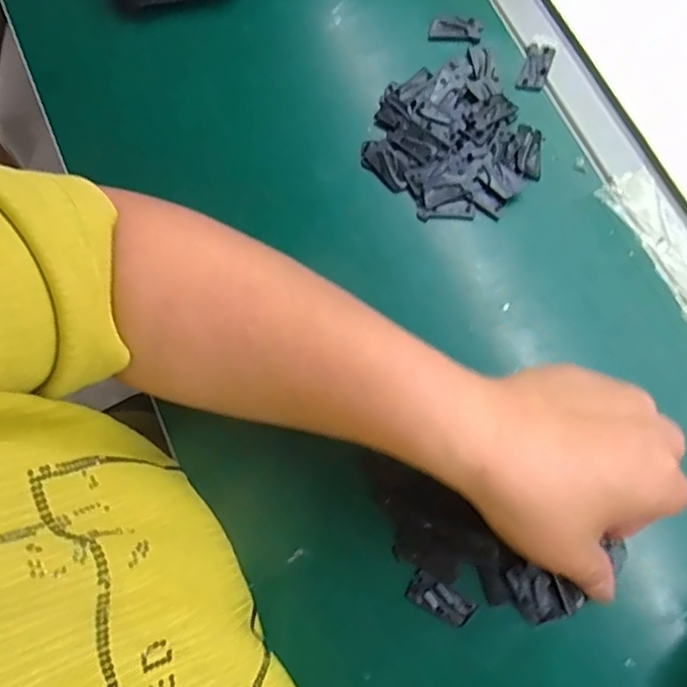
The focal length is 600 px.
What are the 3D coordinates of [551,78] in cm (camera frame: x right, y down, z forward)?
(13.3, -17.0, 38.4)

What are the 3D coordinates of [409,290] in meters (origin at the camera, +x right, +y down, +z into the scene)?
(0.041, -0.033, 0.369)

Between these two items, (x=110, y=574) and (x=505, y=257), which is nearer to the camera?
(x=110, y=574)

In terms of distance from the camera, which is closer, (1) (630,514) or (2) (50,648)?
(2) (50,648)

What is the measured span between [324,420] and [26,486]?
119 mm

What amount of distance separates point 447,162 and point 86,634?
306 mm

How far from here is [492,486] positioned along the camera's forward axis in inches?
9.73

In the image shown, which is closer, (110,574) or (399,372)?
(110,574)

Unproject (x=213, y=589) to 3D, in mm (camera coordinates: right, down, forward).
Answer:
(-49, 92, 224)

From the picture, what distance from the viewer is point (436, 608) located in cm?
31.4

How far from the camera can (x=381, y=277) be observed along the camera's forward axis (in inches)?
14.65

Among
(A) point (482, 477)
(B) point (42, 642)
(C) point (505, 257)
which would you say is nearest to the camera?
(B) point (42, 642)

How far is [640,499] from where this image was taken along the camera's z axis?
0.256m

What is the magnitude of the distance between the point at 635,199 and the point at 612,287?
0.059 meters

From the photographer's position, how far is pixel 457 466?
0.810ft

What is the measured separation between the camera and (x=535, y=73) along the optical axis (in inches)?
15.10

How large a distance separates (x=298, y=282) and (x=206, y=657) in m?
0.152

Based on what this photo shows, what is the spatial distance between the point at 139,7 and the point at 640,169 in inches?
13.28

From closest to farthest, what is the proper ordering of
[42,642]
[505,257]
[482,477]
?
[42,642], [482,477], [505,257]

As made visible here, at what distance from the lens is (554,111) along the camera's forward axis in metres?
0.379

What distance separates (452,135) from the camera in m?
0.367

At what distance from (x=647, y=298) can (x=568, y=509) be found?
6.30 inches

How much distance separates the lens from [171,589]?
20.6 cm
